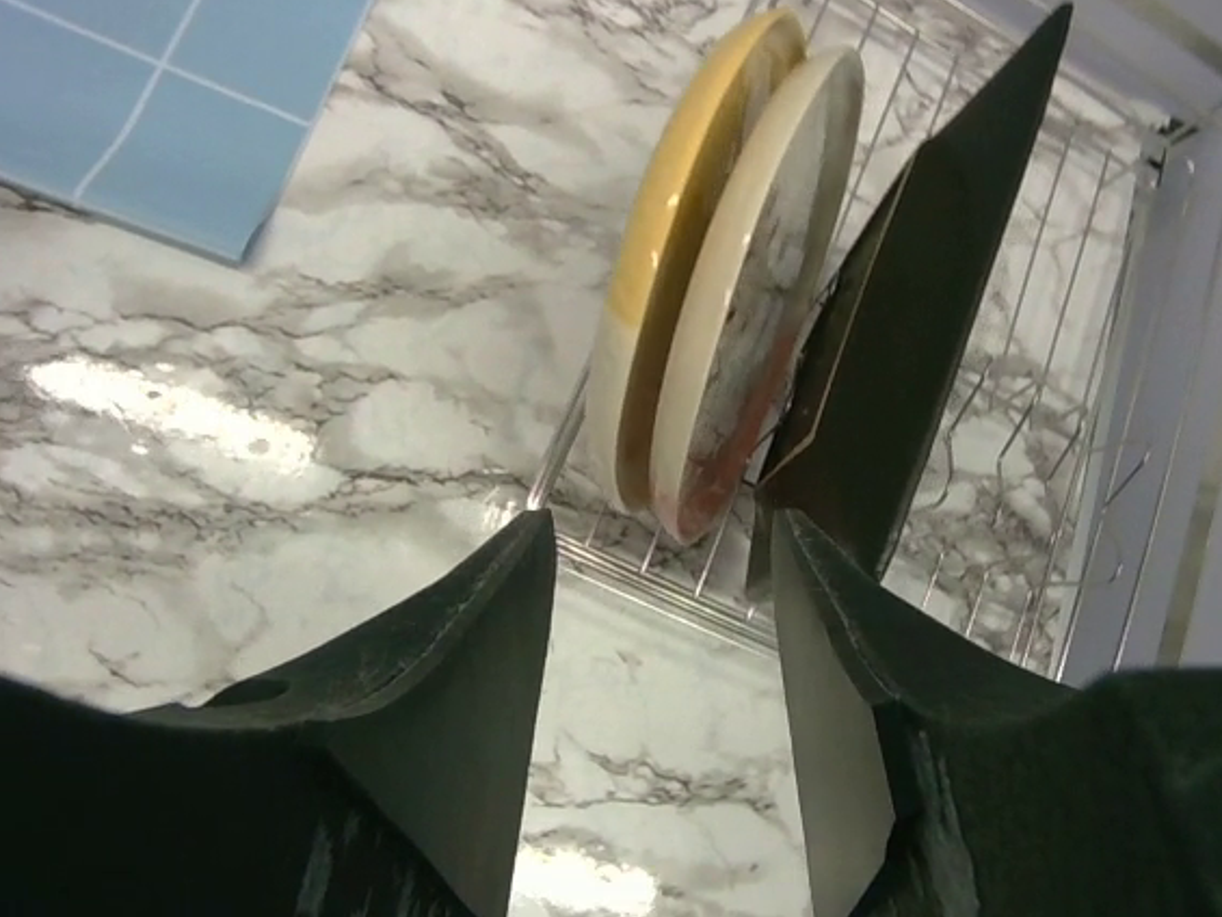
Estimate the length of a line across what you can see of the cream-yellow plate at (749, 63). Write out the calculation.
Physical size ≈ 16.6 cm
Edge pixels: (597, 480), (758, 16)
Apparent size = sqrt((758 - 597)^2 + (480 - 16)^2) = 491 px
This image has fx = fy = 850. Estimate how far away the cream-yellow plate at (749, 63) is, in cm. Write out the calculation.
Distance from the camera = focal length * physical size / apparent size = 850 * 16.6 / 491 = 28.7 cm
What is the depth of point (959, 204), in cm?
26.8
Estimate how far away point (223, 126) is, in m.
0.407
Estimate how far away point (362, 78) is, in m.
0.433
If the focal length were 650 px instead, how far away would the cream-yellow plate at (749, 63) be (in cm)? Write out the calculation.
Distance from the camera = focal length * physical size / apparent size = 650 * 16.6 / 491 = 22.0 cm
